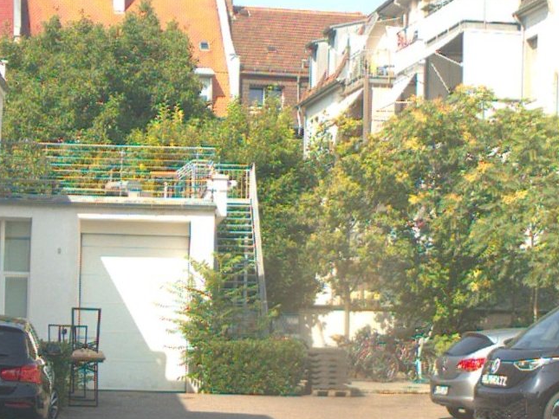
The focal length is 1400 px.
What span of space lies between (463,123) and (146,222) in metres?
11.0

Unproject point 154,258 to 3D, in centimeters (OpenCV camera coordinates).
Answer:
(-280, 104, 3134)

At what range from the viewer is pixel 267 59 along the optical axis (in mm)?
76530

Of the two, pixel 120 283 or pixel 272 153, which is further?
pixel 272 153

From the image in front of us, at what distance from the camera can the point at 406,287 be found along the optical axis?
39856mm

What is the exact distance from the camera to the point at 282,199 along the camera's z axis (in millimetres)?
42357

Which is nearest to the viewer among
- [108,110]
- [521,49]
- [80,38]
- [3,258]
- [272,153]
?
[3,258]

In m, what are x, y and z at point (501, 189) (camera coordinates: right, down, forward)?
(5.76, -0.50, 36.97)

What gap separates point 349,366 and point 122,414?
13.4 m

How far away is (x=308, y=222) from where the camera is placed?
43.6 metres

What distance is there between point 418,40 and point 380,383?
84.2 feet

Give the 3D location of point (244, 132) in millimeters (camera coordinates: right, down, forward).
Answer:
(-1077, -2255, 43131)

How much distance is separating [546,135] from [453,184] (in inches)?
106

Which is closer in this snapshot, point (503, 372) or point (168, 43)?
point (503, 372)

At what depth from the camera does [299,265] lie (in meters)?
41.9

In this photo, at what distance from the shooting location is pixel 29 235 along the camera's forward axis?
3107cm

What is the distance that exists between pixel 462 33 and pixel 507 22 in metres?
1.65

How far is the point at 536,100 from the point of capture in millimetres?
45331

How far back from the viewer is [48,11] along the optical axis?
7740cm

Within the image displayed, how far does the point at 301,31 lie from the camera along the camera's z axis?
80120 millimetres

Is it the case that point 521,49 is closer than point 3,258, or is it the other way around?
point 3,258

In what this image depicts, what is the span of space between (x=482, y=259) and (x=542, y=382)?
18.9 meters

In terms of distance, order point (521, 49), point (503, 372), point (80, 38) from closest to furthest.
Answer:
point (503, 372)
point (521, 49)
point (80, 38)
